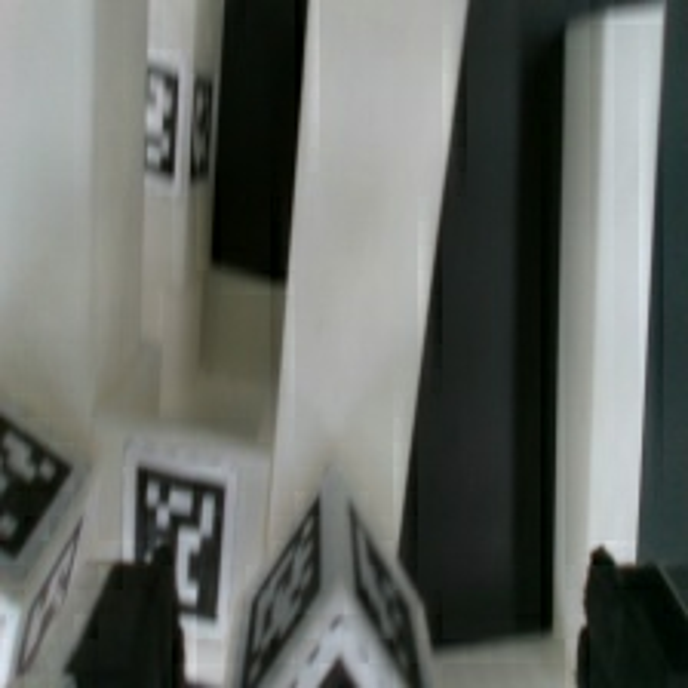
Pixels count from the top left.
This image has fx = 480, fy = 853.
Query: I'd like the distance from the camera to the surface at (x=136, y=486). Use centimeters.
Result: 11 cm.
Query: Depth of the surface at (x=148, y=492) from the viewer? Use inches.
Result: 4 in.
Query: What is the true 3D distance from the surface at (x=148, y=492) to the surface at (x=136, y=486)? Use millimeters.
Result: 3 mm.
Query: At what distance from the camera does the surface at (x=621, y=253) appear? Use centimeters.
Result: 18 cm.
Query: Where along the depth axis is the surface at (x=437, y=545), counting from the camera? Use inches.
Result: 9 in.
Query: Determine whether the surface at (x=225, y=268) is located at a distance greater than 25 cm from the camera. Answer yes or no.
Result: No.
